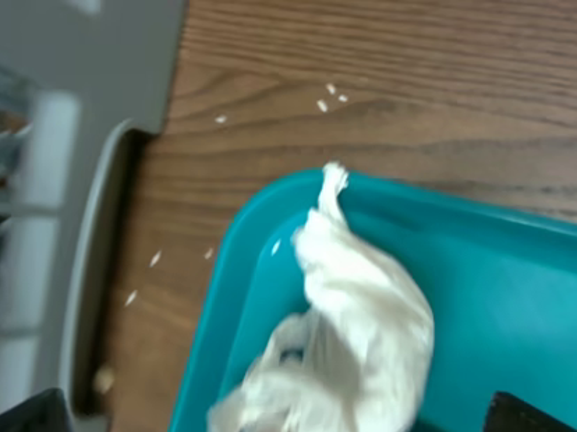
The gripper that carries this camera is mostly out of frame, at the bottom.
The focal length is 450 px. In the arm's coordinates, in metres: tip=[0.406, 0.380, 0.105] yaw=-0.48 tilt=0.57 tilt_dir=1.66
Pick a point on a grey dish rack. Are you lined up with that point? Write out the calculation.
Grey dish rack: pixel (53, 67)
Where the gripper would land: (343, 352)
Offset right in the image ≈ -0.109 m
Offset up in the image ≈ 0.109 m
Image right, in the arm's axes = (cos(yaw), sin(yaw)) = (cos(-0.48), sin(-0.48)) = (0.887, -0.462)
Image up, in the arm's axes = (-sin(yaw), cos(yaw)) = (0.462, 0.887)
Move = offset right × image right + offset up × image up = -0.109 × (0.887, -0.462) + 0.109 × (0.462, 0.887) = (-0.046, 0.147) m
New position = tip + move = (0.406, 0.380) + (-0.046, 0.147) = (0.360, 0.527) m
Length of the move = √((-0.046)² + 0.147²) = 0.154 m
Lined up (within 0.02 m)? 0.154 ≥ 0.02, so no
